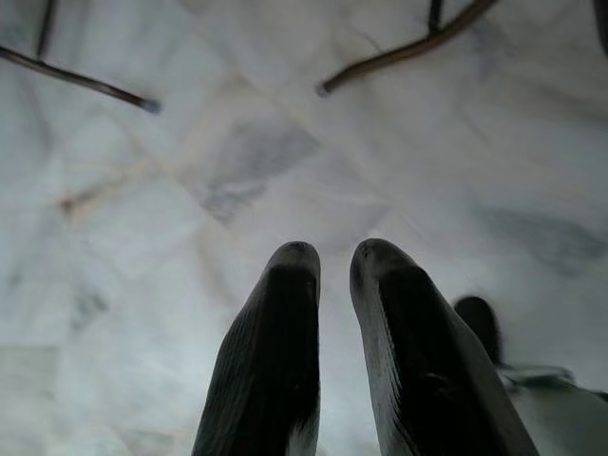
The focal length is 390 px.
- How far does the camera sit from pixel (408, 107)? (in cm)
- Maybe 74.7 centimetres.
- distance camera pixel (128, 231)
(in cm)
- I'd estimate 83.5 centimetres.
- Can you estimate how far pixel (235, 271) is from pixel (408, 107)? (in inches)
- My estimate is 18.3 inches.
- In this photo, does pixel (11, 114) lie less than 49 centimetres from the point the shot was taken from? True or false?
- False.
